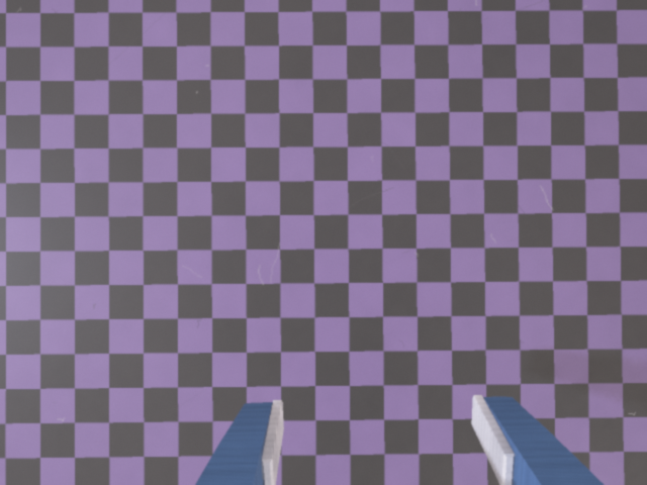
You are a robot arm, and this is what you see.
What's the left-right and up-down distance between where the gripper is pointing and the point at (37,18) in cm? left by 12.7 centimeters; up by 11.0 centimeters
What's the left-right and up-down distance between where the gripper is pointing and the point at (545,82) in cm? right by 7.3 centimeters; up by 8.6 centimeters
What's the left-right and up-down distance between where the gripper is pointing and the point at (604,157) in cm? right by 9.6 centimeters; up by 5.7 centimeters
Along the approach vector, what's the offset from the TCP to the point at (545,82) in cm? 9.5 centimeters
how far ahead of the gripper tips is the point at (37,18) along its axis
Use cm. 9.8 centimeters
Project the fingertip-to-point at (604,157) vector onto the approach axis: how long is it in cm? 8.7 centimeters
